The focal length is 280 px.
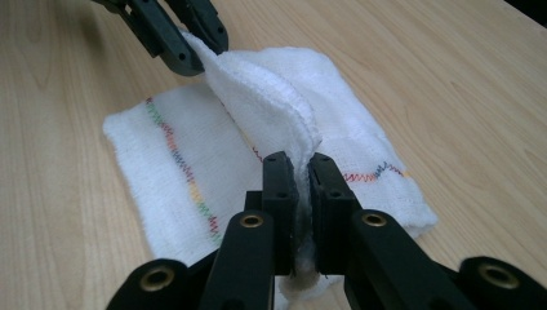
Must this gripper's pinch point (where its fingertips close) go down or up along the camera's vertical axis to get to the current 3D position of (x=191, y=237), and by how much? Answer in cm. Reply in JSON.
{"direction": "down", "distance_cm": 3.5}

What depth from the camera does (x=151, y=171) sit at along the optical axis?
0.16 metres

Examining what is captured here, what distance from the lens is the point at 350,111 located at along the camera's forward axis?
15.9cm

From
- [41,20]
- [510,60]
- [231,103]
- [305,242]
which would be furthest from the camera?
[510,60]

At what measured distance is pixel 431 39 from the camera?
27.2 cm

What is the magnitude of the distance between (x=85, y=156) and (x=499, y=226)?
0.25 metres

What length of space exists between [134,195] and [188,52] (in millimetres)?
81

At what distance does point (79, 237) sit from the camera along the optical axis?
0.14 meters

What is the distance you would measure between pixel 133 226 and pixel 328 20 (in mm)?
240

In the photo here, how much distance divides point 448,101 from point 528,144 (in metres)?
0.07

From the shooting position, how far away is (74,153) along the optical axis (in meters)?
0.16

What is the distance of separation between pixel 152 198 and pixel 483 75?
0.952 ft

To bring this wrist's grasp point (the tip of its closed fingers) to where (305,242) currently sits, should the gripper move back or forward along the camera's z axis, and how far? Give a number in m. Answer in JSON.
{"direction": "back", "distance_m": 0.028}

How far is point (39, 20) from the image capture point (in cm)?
21.8

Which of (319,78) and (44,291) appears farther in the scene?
(319,78)

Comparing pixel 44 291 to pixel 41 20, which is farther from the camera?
pixel 41 20

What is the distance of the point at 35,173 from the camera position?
0.15m

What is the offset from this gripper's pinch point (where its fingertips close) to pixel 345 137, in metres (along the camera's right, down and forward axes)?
(0.028, -0.015, 0.030)

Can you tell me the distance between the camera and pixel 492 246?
0.539 feet

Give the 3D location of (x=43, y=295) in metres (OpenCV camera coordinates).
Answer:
(-0.102, 0.062, 0.124)

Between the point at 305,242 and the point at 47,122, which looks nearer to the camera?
the point at 305,242

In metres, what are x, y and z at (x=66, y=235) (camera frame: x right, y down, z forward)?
(-0.102, 0.040, 0.138)

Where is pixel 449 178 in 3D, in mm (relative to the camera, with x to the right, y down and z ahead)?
(118, 16, 186)

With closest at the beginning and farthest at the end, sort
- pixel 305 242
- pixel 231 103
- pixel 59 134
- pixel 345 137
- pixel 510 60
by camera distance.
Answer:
1. pixel 305 242
2. pixel 231 103
3. pixel 345 137
4. pixel 59 134
5. pixel 510 60

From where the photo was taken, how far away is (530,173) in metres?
0.20

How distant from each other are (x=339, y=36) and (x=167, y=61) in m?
0.17

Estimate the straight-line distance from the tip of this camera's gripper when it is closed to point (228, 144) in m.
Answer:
0.07
